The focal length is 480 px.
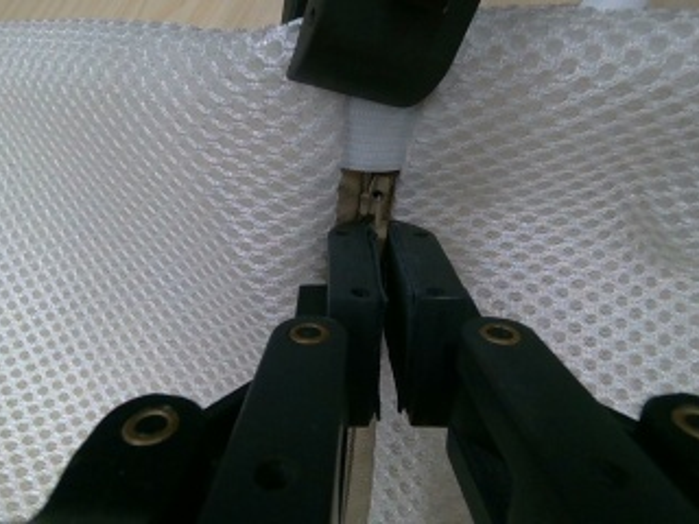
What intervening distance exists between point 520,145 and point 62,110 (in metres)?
0.124

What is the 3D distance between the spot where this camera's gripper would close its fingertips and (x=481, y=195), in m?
0.027

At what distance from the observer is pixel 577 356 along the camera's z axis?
0.104 metres

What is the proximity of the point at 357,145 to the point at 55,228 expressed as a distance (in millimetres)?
101

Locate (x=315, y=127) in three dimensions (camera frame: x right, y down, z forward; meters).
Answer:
(-0.007, -0.030, 0.104)

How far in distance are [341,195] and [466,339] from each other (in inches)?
2.21

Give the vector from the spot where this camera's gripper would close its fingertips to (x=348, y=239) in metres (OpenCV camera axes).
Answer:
(-0.009, -0.006, -0.023)

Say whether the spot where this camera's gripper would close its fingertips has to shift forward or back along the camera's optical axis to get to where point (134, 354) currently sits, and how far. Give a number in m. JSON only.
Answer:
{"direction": "forward", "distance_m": 0.020}

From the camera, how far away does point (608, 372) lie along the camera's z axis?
0.102 m

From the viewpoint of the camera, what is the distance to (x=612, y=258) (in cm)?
10.4

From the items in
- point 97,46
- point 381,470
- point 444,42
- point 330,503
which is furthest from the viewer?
point 97,46

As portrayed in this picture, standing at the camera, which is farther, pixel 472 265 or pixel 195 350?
pixel 195 350

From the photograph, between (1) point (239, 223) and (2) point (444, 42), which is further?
(1) point (239, 223)

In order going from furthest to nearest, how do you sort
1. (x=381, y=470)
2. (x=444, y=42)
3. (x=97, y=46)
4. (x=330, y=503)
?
1. (x=97, y=46)
2. (x=381, y=470)
3. (x=444, y=42)
4. (x=330, y=503)

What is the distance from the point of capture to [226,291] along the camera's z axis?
119 mm

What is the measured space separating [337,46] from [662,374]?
0.094 m

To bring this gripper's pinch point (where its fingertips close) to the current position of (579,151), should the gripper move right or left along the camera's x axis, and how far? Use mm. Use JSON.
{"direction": "right", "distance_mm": 38}

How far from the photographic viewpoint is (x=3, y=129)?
0.462 feet

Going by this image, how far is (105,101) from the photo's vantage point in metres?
0.128

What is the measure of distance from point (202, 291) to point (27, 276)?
6.3 cm

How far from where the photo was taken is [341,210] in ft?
0.362

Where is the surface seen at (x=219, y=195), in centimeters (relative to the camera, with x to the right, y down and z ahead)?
(-3.1, -1.6, 11.3)

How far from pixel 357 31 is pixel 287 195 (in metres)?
0.040

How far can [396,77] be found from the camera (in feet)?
0.291

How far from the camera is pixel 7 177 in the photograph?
14.4 cm

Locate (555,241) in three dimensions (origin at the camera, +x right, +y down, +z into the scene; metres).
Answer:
(0.046, -0.005, 0.105)

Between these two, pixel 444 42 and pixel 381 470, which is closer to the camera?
pixel 444 42
